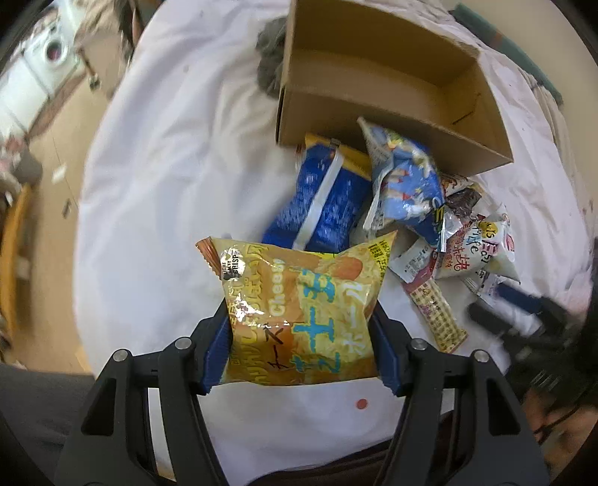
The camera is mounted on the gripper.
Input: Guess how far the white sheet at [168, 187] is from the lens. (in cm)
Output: ~19.4 cm
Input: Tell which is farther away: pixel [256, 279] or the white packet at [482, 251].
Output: The white packet at [482, 251]
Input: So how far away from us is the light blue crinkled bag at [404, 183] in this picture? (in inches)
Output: ~6.3 in
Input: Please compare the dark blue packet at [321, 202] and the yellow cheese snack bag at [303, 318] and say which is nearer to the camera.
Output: The yellow cheese snack bag
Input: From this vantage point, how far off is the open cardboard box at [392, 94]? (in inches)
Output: ~10.3 in
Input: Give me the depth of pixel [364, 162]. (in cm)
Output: ~20.2 cm
